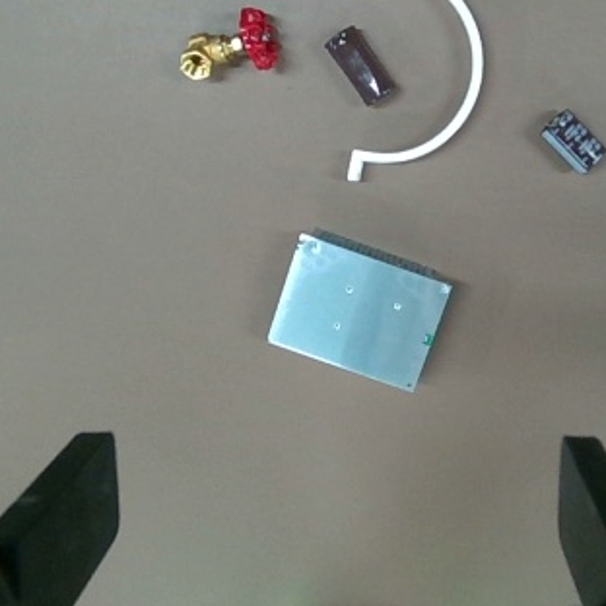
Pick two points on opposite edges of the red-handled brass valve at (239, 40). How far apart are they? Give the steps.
Actual span ~ 7.6 cm
Endpoints: (184, 50), (276, 35)
Span in the image = sqrt((276 - 184)**2 + (50 - 35)**2) = 93 px
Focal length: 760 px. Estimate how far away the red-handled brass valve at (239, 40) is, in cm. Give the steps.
Distance from the camera = focal length * actual span / span in the image = 760 * 7.6 / 93 = 62.1 cm
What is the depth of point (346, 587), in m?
0.70
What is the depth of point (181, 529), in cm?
70.0
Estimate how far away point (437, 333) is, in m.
0.66
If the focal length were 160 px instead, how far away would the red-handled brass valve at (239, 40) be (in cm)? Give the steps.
Distance from the camera = focal length * actual span / span in the image = 160 * 7.6 / 93 = 13.1 cm
